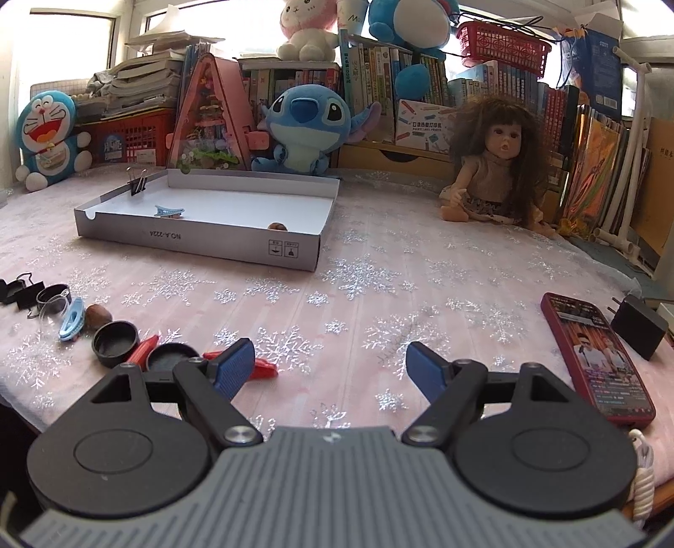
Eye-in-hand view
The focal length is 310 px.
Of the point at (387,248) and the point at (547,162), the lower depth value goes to the point at (387,248).
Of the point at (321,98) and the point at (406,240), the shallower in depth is the point at (406,240).
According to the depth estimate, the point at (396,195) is 56.0 cm from the camera.
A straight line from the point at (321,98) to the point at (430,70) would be 27.6 cm long.
